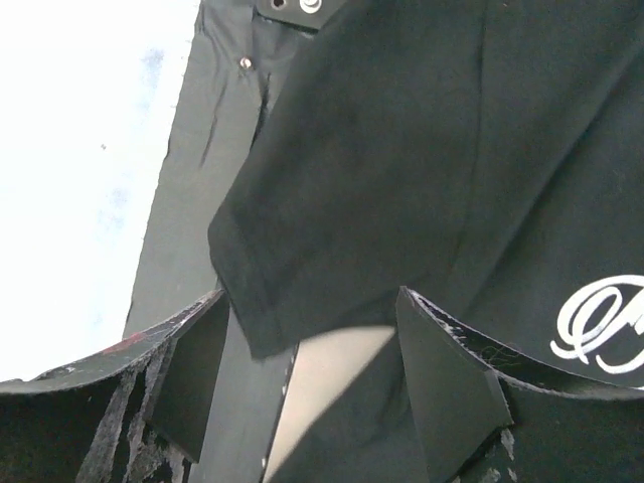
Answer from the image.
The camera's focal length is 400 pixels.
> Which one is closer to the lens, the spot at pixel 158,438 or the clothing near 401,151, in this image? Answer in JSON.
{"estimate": "spot at pixel 158,438"}
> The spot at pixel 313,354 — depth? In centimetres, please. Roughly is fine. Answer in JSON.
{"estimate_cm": 26}
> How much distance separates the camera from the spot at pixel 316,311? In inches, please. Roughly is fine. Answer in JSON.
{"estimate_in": 10}
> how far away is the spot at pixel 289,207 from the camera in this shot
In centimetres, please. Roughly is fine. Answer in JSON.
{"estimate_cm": 24}
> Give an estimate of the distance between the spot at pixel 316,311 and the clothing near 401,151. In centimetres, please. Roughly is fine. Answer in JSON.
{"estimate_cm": 11}
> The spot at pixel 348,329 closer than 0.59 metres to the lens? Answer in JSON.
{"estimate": true}
